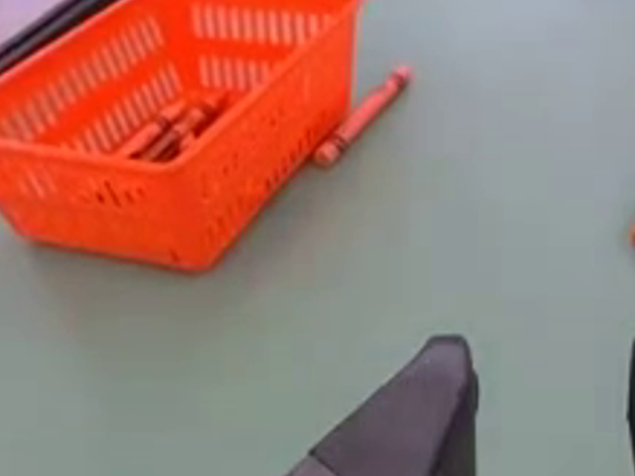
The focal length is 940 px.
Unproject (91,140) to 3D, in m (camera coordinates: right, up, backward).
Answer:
(-0.096, 0.043, -0.429)

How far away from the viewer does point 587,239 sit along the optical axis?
333 mm

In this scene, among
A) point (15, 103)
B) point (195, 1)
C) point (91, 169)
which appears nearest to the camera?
point (91, 169)

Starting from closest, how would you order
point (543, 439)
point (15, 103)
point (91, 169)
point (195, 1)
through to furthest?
point (543, 439)
point (91, 169)
point (15, 103)
point (195, 1)

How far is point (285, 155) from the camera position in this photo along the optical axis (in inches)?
15.38

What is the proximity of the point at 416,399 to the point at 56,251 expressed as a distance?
321mm

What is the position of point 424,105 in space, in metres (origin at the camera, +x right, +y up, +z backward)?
(0.051, 0.062, -0.436)

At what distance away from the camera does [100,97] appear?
0.429m

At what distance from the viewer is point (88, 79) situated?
1.397 feet

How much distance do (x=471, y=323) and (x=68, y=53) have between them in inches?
8.46

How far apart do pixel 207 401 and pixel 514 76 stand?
0.230m

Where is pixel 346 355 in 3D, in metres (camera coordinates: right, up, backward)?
(0.011, -0.038, -0.308)

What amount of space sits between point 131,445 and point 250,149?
0.121 metres

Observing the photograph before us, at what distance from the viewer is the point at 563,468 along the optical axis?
253 millimetres

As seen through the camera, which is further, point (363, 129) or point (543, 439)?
point (363, 129)

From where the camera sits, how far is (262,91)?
35.6 centimetres

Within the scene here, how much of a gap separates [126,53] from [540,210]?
0.677 ft

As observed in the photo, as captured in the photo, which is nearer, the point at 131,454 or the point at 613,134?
the point at 131,454

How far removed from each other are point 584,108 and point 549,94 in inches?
0.83

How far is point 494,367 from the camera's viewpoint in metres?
0.291

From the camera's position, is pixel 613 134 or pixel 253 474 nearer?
pixel 253 474

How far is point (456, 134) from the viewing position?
40.9cm

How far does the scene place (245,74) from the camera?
1.499 feet
